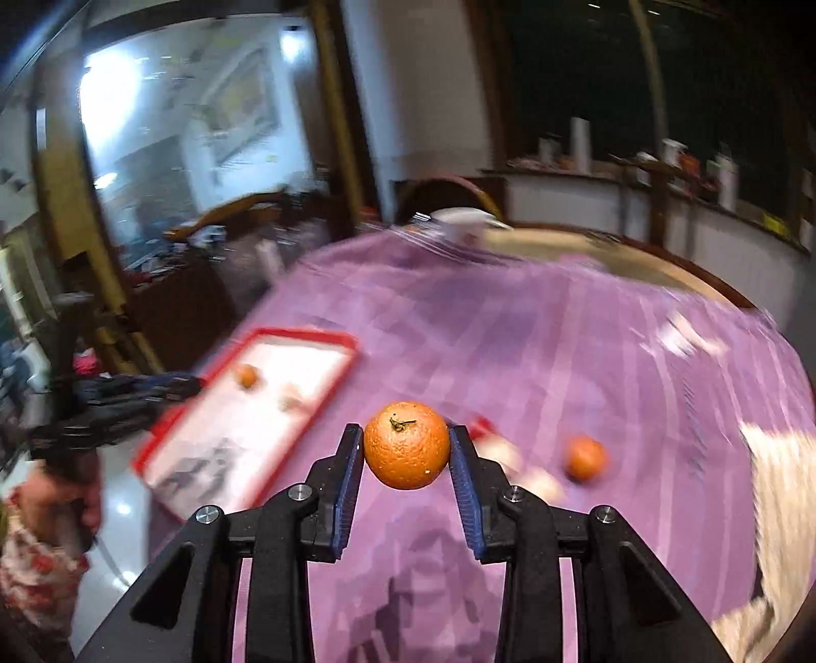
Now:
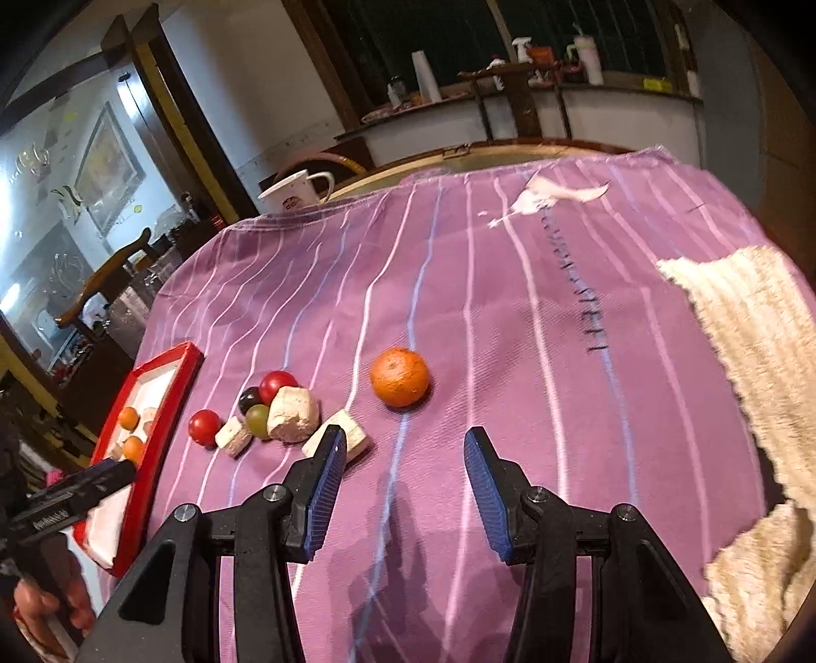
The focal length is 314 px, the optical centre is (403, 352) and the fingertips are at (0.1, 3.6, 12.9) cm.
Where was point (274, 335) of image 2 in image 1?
[454, 370]
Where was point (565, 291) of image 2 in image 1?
[683, 425]
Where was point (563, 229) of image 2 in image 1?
[689, 372]
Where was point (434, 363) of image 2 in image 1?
[606, 456]
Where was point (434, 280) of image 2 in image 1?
[603, 382]
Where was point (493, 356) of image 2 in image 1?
[639, 462]
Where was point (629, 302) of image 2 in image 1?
[718, 449]
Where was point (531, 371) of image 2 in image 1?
[656, 480]
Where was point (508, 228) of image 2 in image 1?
[653, 355]
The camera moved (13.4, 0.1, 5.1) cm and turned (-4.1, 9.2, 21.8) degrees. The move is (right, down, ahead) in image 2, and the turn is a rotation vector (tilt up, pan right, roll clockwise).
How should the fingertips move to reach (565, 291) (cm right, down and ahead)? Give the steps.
In image 1: (683, 425)
Lens distortion: too large to triangulate
Depth ≈ 19.7 cm
Right of the camera ≈ 11.4 cm
Down from the camera ≈ -4.3 cm
From the fingertips = (right, down, depth) - fingertips = (11.4, -4.3, 19.7) - (0.1, 3.6, 12.9) = (11.3, -7.9, 6.8) cm
Would closing now pinch that exact spot? no
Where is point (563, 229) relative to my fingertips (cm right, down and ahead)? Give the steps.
In image 1: (689, 372)
Lens distortion: too large to triangulate
Depth ≈ 25.4 cm
Right of the camera ≈ 15.3 cm
Down from the camera ≈ -11.6 cm
From the fingertips = (right, down, depth) - fingertips = (15.3, -11.6, 25.4) - (0.1, 3.6, 12.9) = (15.2, -15.2, 12.5) cm
Would closing now pinch that exact spot? no
